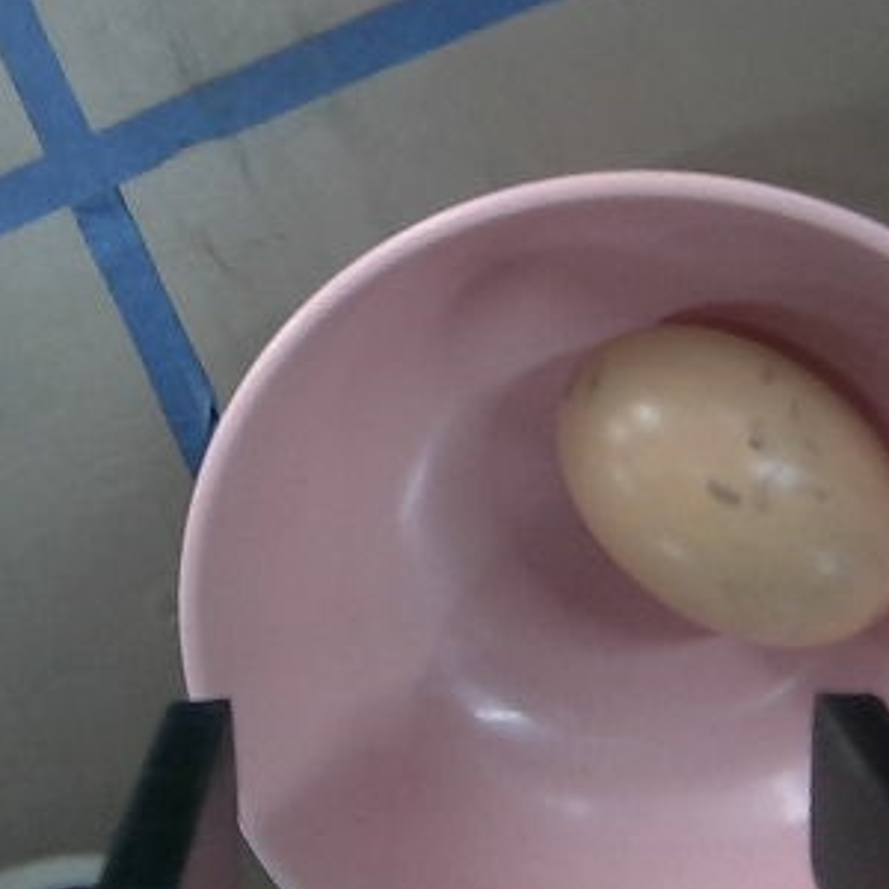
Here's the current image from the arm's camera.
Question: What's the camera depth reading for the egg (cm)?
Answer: 20.5 cm.

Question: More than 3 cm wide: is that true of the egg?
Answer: Yes.

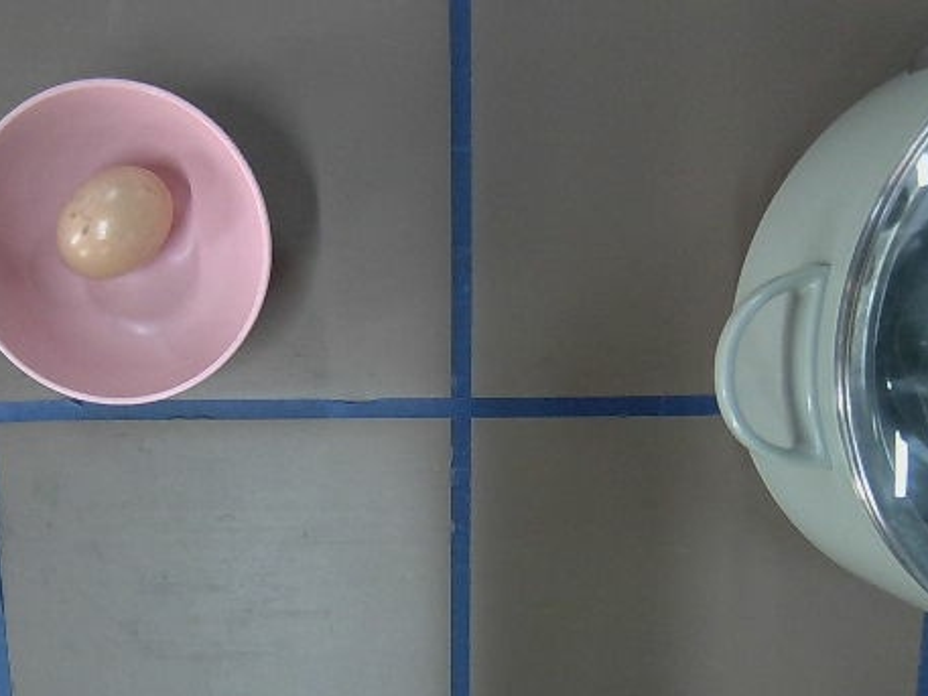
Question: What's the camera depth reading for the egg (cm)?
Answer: 42.6 cm.

